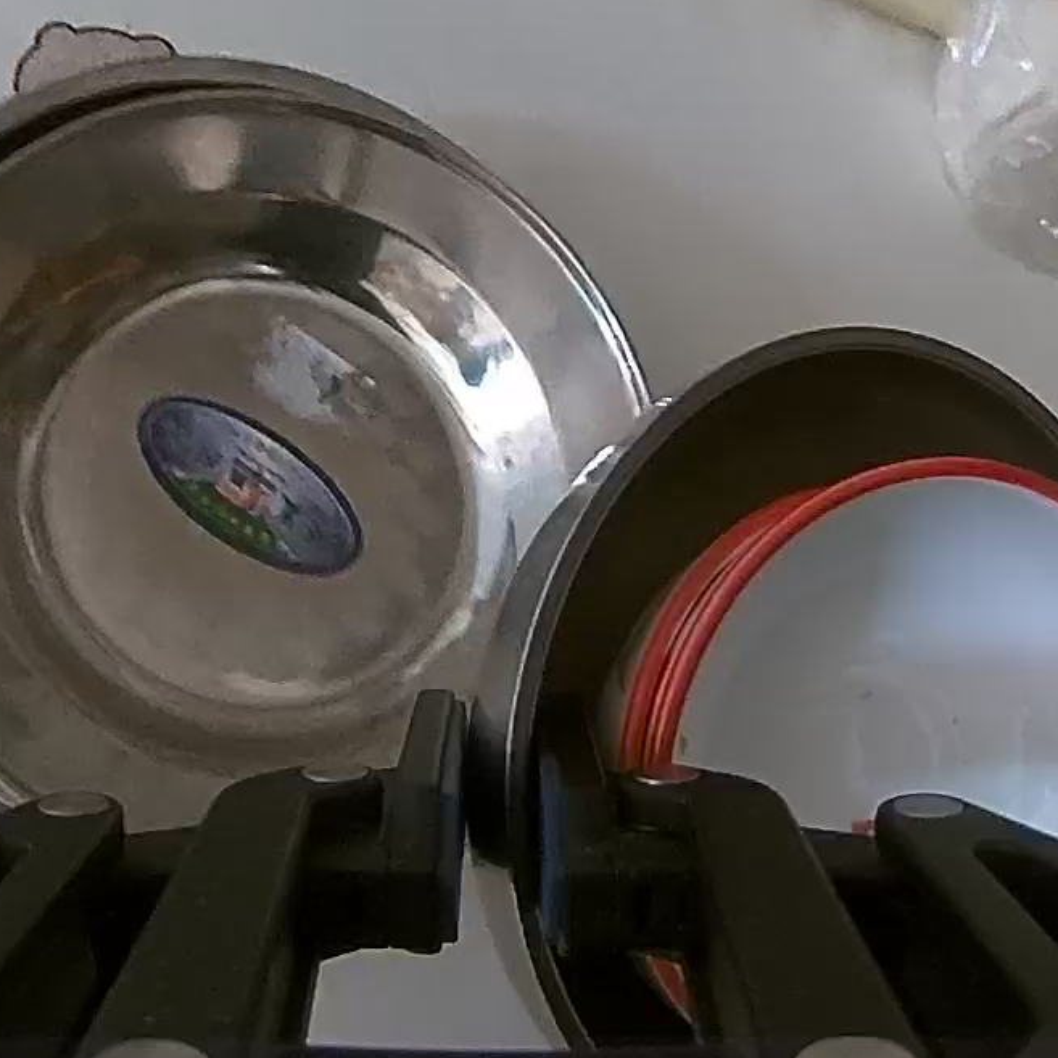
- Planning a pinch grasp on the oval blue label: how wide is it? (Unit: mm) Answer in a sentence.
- For the oval blue label, the width is 25 mm.
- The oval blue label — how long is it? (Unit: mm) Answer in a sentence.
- A ruler laid along the oval blue label would read about 53 mm.
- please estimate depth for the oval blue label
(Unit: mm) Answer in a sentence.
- The scene depth at the oval blue label is 244 mm.
